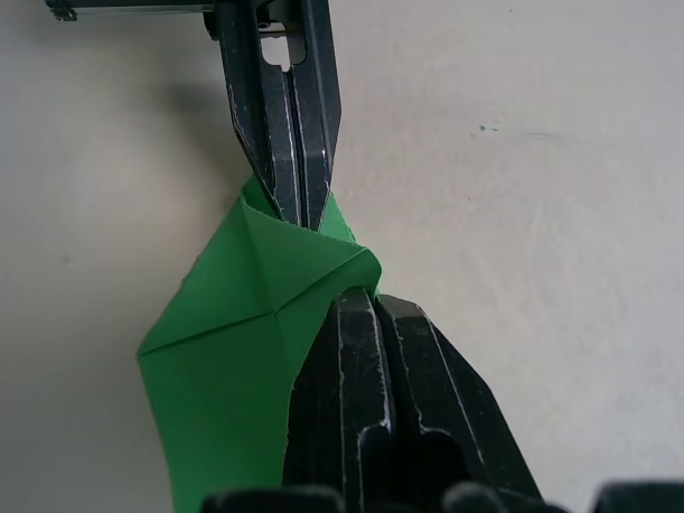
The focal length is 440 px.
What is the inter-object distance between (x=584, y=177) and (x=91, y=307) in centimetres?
18.0

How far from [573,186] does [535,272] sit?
44 millimetres

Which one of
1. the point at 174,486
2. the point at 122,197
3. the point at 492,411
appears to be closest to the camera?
the point at 492,411

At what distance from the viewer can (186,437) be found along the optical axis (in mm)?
108

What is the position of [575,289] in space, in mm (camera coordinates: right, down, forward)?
(81, 11, 150)

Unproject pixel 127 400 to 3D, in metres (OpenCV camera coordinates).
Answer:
(-0.058, 0.038, 0.117)

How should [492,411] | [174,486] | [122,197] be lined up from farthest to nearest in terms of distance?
[122,197]
[174,486]
[492,411]

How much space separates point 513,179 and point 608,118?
0.061 metres

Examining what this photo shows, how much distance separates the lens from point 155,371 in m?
0.120

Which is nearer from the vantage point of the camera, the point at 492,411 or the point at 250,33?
the point at 492,411

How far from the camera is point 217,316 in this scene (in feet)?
0.391

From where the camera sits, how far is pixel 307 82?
5.06 inches

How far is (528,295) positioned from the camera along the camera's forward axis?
0.147 metres

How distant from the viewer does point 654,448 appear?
129mm

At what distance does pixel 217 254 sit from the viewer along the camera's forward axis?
0.427ft

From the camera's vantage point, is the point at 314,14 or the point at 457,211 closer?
the point at 314,14

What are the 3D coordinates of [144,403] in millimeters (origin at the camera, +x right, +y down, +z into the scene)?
(-53, 40, 117)

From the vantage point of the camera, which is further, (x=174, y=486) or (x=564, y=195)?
(x=564, y=195)

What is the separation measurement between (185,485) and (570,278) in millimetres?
135

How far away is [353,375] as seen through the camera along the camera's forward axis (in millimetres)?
64

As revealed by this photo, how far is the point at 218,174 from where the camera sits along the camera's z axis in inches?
5.80

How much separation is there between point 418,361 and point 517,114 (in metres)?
0.148

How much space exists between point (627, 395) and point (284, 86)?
14.1 cm
